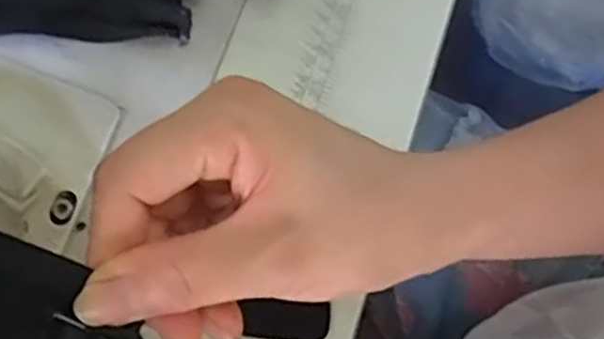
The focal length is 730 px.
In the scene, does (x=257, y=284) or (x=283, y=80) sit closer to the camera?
(x=257, y=284)

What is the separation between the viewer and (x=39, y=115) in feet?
1.222

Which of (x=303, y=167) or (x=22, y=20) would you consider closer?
(x=303, y=167)

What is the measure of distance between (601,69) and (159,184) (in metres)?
0.492

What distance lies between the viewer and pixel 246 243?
209 mm

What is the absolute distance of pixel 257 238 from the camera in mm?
210

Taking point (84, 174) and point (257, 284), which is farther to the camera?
point (84, 174)

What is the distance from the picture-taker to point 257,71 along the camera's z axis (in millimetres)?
406

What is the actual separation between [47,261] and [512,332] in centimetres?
36.8

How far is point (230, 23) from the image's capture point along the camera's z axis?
414 mm

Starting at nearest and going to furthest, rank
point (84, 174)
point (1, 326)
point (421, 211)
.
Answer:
point (1, 326) → point (421, 211) → point (84, 174)

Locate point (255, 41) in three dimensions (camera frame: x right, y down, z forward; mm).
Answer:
(-27, -73, 412)

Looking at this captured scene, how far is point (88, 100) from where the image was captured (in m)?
0.386

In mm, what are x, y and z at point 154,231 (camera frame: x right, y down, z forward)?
(-45, 19, 221)

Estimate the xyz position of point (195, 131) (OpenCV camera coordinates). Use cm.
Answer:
(-3.1, -1.1, 20.5)

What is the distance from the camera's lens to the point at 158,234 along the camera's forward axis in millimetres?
222

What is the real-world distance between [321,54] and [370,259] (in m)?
0.212

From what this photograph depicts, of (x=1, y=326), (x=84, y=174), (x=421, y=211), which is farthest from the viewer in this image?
(x=84, y=174)

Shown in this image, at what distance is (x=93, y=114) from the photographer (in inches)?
15.10

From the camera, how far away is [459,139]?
1.892 feet

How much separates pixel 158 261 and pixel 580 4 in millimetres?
470

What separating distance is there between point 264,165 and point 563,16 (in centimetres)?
43.3

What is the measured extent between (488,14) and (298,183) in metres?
0.431
